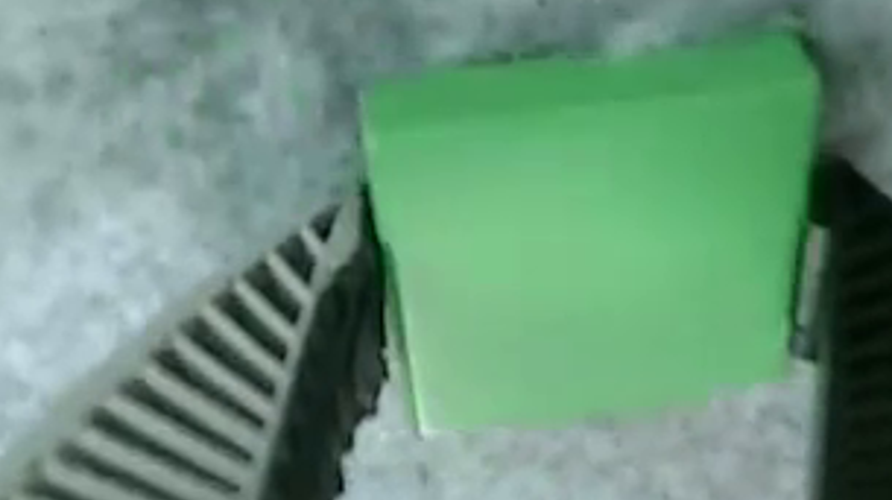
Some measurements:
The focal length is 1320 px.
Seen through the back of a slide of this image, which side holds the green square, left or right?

left

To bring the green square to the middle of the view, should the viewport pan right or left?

right

